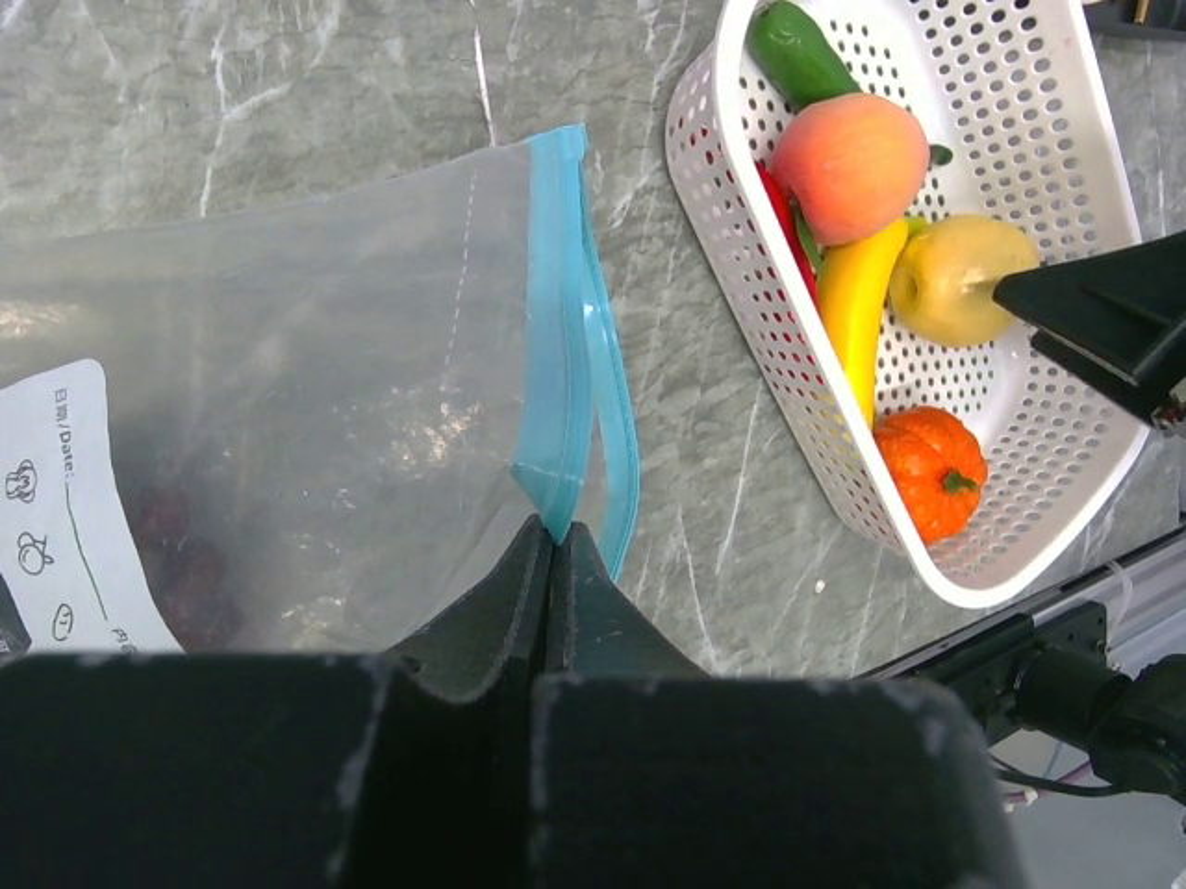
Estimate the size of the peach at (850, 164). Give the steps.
Real size ≈ 6.7 cm
Edges: (797, 200), (915, 121)
Apparent size = sqrt((915 - 797)^2 + (200 - 121)^2) = 142 px
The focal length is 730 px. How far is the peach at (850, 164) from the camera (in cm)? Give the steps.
Distance = focal length * real size / apparent size = 730 * 6.7 / 142 = 34.4 cm
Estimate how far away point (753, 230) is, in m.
0.312
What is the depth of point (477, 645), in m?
0.083
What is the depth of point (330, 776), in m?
0.031
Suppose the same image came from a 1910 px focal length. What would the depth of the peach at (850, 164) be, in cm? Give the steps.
Distance = focal length * real size / apparent size = 1910 * 6.7 / 142 = 90.1 cm
